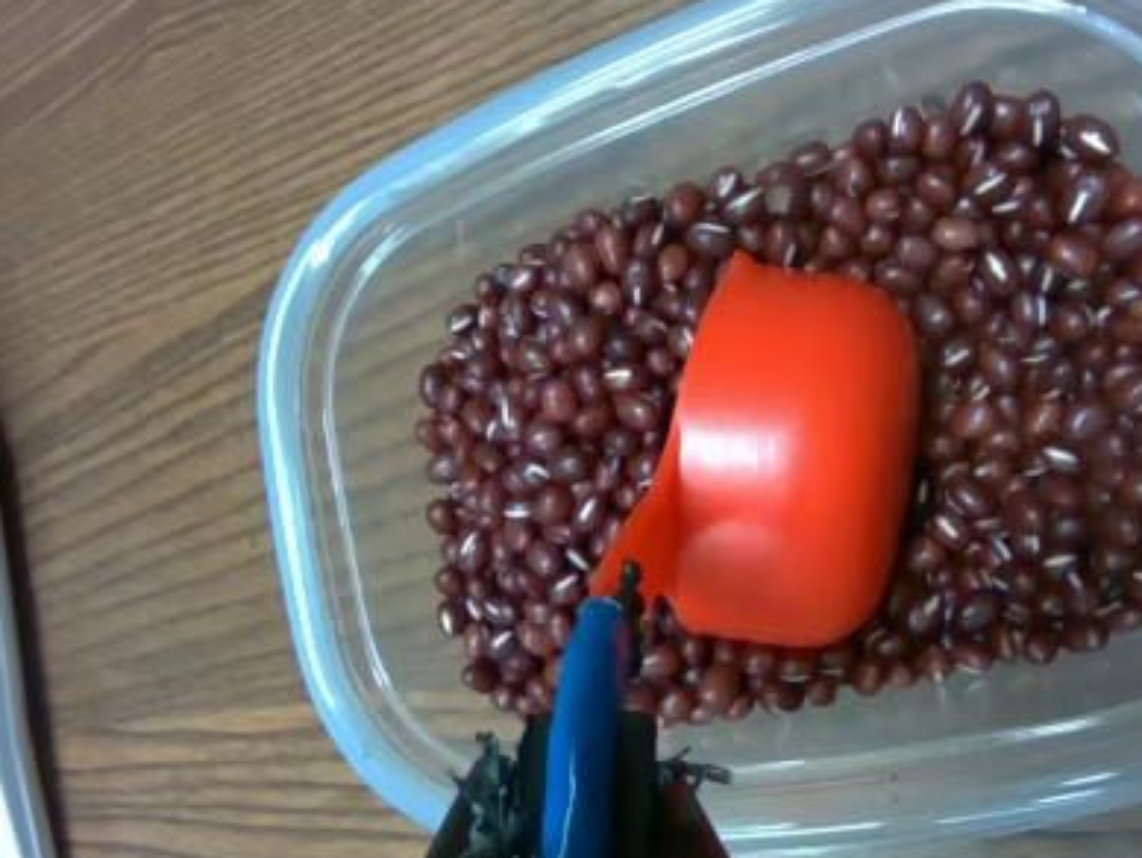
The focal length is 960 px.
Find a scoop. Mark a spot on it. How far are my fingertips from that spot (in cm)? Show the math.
Where the fingertips would meet: at (606, 813), depth ≈ 9.5 cm
Scoop: at (764, 527), depth ≈ 14.2 cm
Ahead = object depth − fingertip depth = 14.2 − 9.5 = 4.7 cm
Right of the fingertips ≈ 2.3 cm
Down from the fingertips ≈ -2.5 cm
Total distance = √(ahead² + right² + down²) = √(4.7² + 2.3² + (-2.5)²) = 5.8 cm
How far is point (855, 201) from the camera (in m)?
0.157
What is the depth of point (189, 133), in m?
0.285
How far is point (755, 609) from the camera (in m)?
0.148
